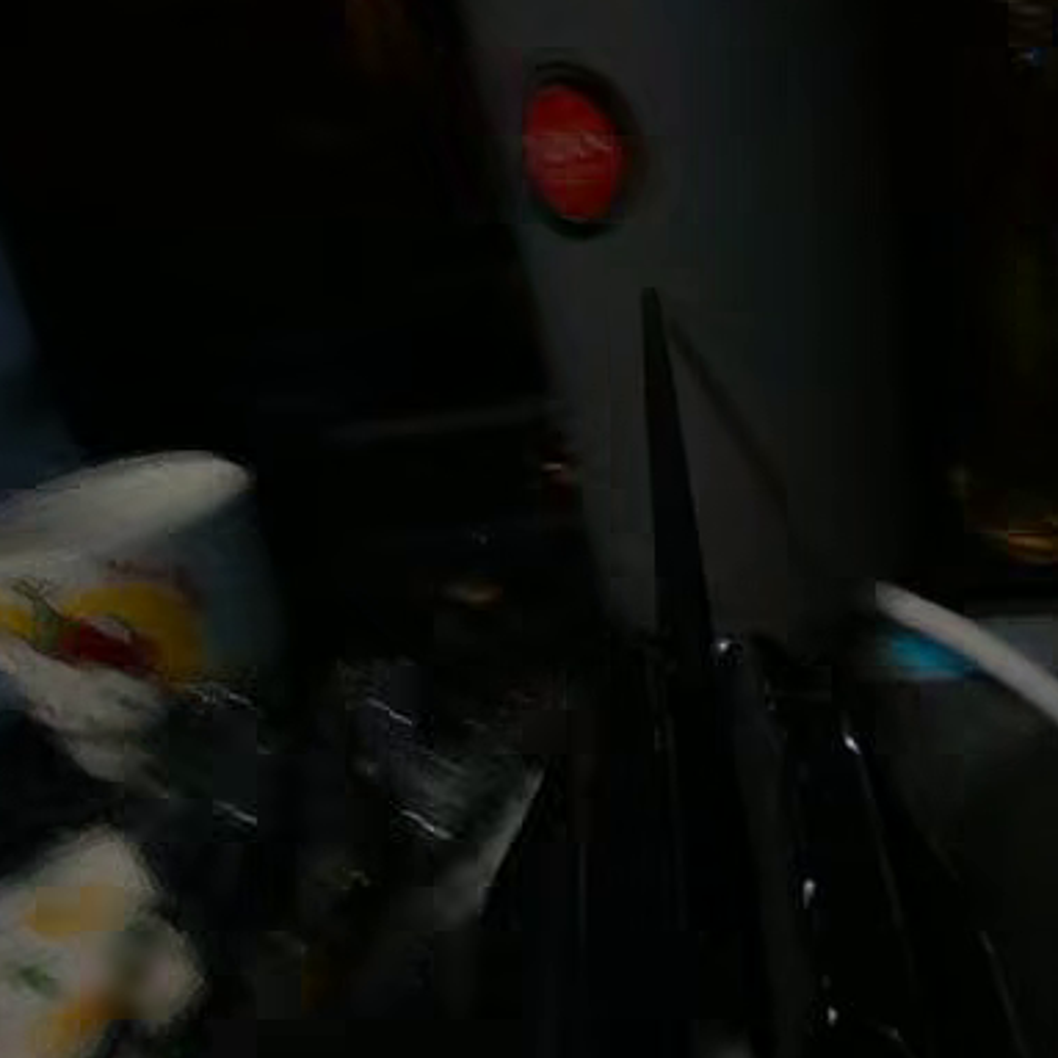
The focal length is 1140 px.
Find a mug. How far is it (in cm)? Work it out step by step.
Pixel: (117, 587)
Edge pixels: (9, 675), (253, 518)
Apparent size = √((253 − 9)² + (675 − 518)²) = 290 px
Physical size ≈ 8.4 cm
Distance from the camera = focal length × physical size ÷ apparent size = 1140 × 8.4 ÷ 290 = 33.0 cm
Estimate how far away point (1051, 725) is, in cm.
34.8
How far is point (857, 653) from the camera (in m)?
0.382
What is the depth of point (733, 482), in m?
0.346
